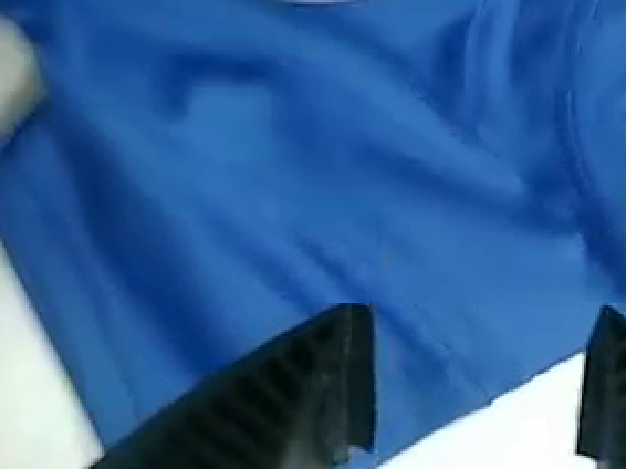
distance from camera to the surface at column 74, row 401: 25.5 cm.
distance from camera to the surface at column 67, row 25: 24.3 cm.
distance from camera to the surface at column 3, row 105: 24.6 cm.
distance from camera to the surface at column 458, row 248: 25.0 cm.
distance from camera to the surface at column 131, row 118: 24.5 cm.
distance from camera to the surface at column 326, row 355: 12.7 cm.
